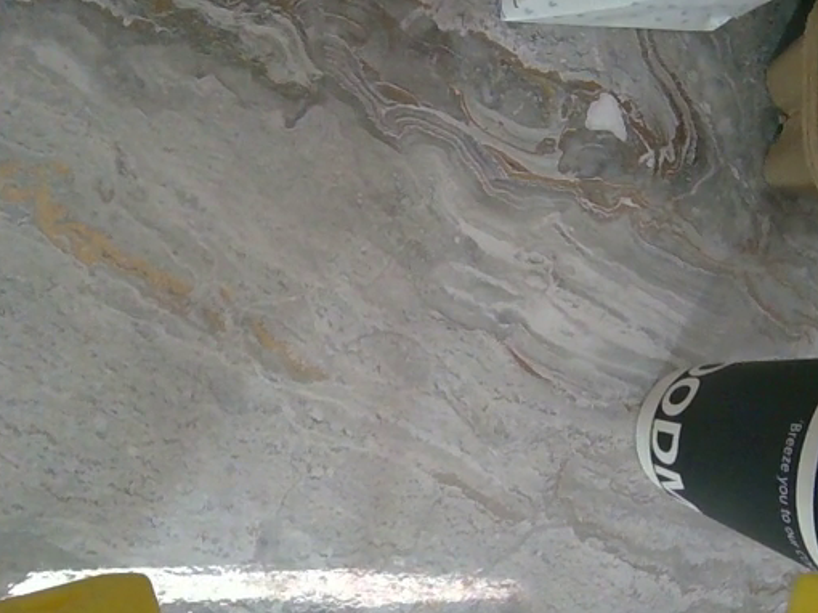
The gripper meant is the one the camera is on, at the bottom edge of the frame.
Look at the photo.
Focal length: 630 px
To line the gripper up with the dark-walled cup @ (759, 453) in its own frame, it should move 9.6 cm right and 4.2 cm down.
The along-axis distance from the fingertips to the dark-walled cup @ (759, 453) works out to 10.9 cm.
